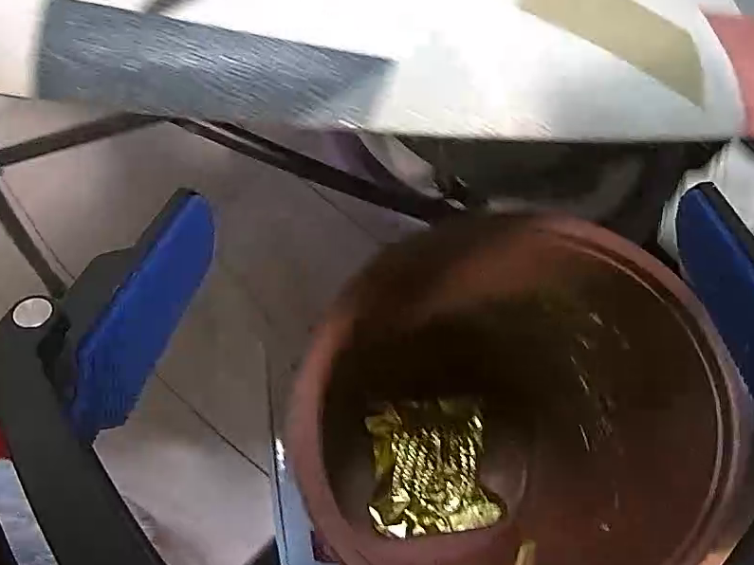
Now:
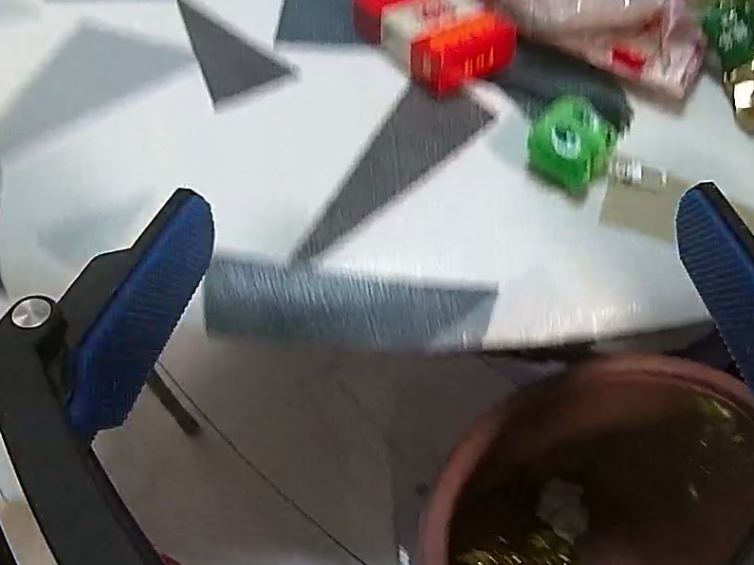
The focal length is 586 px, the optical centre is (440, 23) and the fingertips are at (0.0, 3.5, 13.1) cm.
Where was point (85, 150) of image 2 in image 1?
out of view
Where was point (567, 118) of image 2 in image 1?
out of view
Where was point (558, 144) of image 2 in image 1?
out of view
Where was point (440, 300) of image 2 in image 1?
[319, 65]
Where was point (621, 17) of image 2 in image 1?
out of view
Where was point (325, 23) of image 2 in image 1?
out of view
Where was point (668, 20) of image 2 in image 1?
out of view
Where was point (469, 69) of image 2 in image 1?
out of view
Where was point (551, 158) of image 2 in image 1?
out of view
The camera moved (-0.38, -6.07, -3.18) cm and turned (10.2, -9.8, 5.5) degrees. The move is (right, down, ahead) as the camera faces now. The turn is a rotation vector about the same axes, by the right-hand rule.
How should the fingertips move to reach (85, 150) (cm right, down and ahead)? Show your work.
Match in image 1: out of view, so can't triangulate
Depth by eye ≈ 24.7 cm
Right of the camera ≈ -17.6 cm
Down from the camera ≈ 6.3 cm
From the fingertips = (right, down, depth) − fingertips = (-17.6, 6.3, 24.7) − (0.0, 3.5, 13.1) = (-17.6, 2.8, 11.6) cm
Between the fingers? no
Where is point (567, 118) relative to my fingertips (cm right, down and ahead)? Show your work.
Match in image 1: out of view, so can't triangulate
Depth by eye ≈ 27.3 cm
Right of the camera ≈ 6.1 cm
Down from the camera ≈ 4.5 cm
From the fingertips = (right, down, depth) − fingertips = (6.1, 4.5, 27.3) − (0.0, 3.5, 13.1) = (6.1, 1.0, 14.2) cm
Between the fingers? no
